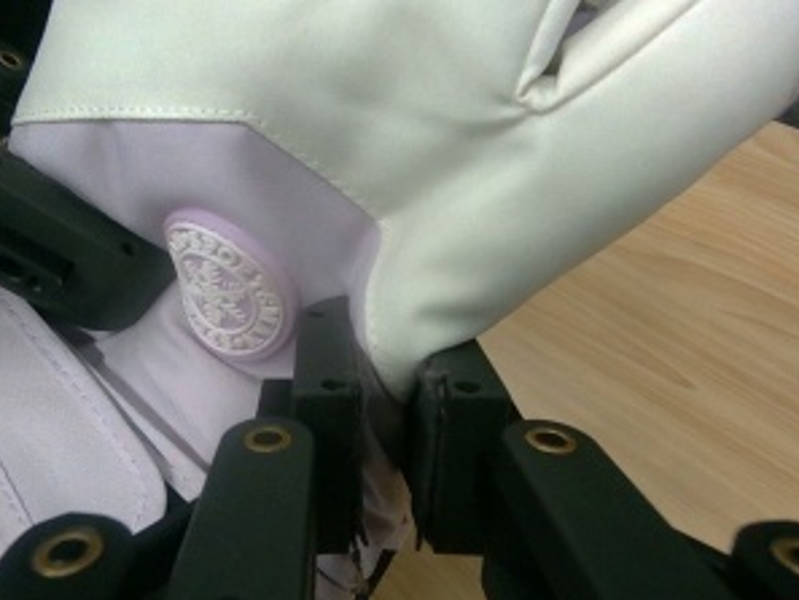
> Which piece, left or right, would the round embossed badge land in if the picture were sliced top to bottom at a point between the round embossed badge and the glove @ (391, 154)?
Left.
> If the glove and the round embossed badge swapped places, which one would move rightward in the picture, the glove or the round embossed badge?
The round embossed badge.
> Trimming the image from the bottom edge upward, which of the round embossed badge or the glove stays visible longer?
The glove.
